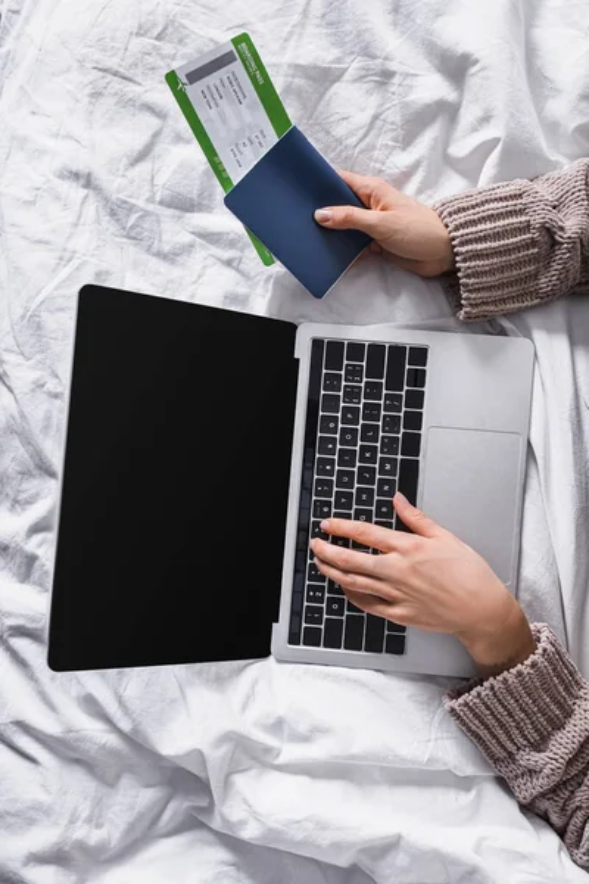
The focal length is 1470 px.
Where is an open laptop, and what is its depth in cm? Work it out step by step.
Pixel: (265, 481)
Opposite edges: (58, 534), (526, 419)
Size in pixels = sqrt((526 - 58)^2 + (534 - 419)^2) = 482 px
True size: about 40.3 cm
Distance = focal length * true size / size in pixels = 1470 * 40.3 / 482 = 122.9 cm
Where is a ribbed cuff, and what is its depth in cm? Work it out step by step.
Pixel: (491, 251)
Opposite edges: (492, 186), (492, 316)
Size in pixels = 316 - 186 = 130 px
True size: about 11.1 cm
Distance = focal length * true size / size in pixels = 1470 * 11.1 / 130 = 125.5 cm
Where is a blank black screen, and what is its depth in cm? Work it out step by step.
Pixel: (173, 483)
Opposite edges: (155, 663), (190, 304)
Size in pixels = sqrt((190 - 155)^2 + (663 - 304)^2) = 361 px
True size: about 29.3 cm
Distance = focal length * true size / size in pixels = 1470 * 29.3 / 361 = 119.3 cm
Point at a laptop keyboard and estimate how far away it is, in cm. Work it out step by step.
Pixel: (354, 478)
Opposite edges: (330, 646), (374, 345)
Size in pixels = sqrt((374 - 330)^2 + (646 - 345)^2) = 304 px
True size: about 25.9 cm
Distance = focal length * true size / size in pixels = 1470 * 25.9 / 304 = 125.2 cm
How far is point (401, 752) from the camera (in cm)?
125.3
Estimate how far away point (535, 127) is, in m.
1.281
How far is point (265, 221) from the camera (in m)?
1.224
